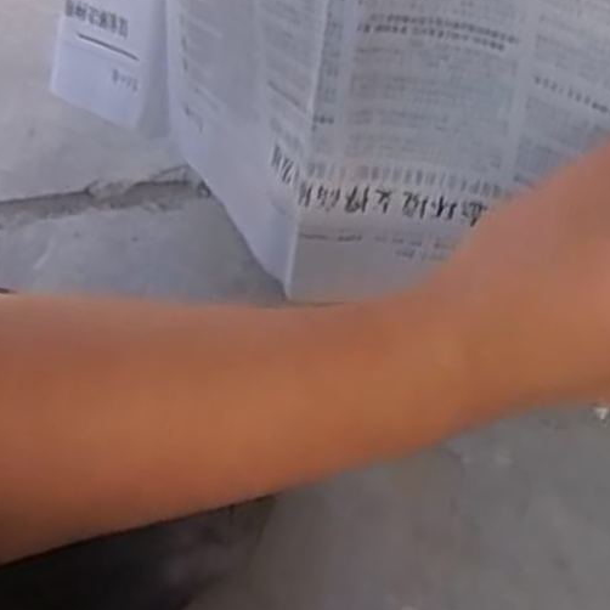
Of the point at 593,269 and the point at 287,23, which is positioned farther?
the point at 287,23

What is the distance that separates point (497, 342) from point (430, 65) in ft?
0.522

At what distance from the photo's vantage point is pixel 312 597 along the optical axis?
2.012 feet

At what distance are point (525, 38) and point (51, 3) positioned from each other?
1132 millimetres

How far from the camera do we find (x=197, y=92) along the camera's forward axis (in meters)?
0.558

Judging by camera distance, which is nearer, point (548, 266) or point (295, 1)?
point (548, 266)

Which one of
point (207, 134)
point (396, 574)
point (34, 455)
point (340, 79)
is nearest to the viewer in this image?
point (34, 455)

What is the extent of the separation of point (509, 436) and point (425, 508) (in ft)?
0.269

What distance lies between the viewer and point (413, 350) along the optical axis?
29.3cm

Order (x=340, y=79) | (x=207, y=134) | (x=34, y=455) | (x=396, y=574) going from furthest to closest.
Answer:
(x=396, y=574), (x=207, y=134), (x=340, y=79), (x=34, y=455)

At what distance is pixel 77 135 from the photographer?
107.8 centimetres

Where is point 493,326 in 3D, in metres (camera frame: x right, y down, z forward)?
(0.056, 0.006, 0.291)

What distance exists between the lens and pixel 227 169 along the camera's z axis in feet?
1.798

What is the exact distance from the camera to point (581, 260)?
295 millimetres

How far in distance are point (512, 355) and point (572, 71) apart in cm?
13.8

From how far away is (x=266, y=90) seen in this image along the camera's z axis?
473mm

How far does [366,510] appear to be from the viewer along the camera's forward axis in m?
0.654

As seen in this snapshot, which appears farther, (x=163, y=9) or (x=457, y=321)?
(x=163, y=9)

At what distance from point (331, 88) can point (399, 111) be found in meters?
0.032

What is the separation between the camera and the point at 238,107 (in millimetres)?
513

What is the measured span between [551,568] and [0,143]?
77.9 cm

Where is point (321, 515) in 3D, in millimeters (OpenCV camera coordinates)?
(10, 135, 651)

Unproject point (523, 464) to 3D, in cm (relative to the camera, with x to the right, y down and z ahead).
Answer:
(14.6, 10.5, 66.9)
